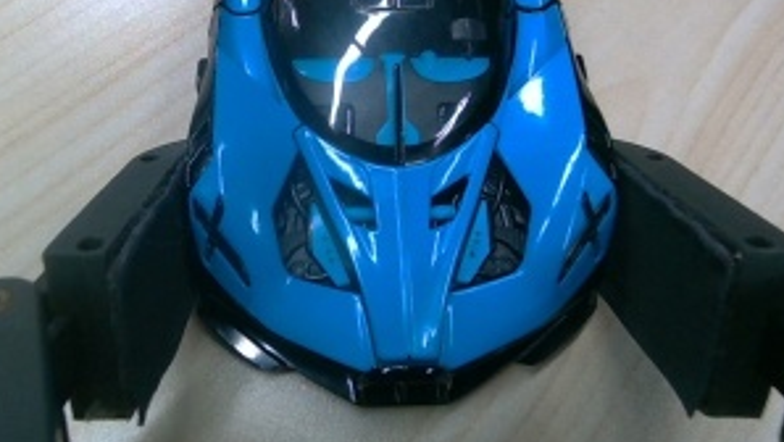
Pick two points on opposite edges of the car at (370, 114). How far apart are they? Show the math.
Actual size ≈ 5.9 cm
Edge pixels: (196, 114), (598, 114)
Size in the image = 598 - 196 = 402 px
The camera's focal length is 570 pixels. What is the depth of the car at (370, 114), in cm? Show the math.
Distance from the camera = focal length · actual size / size in the image = 570 · 5.9 / 402 = 8.4 cm
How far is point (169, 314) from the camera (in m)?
0.076
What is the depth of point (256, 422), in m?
0.091
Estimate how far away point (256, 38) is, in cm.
8.8
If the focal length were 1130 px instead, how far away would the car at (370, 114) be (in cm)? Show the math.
Distance from the camera = focal length · actual size / size in the image = 1130 · 5.9 / 402 = 16.6 cm
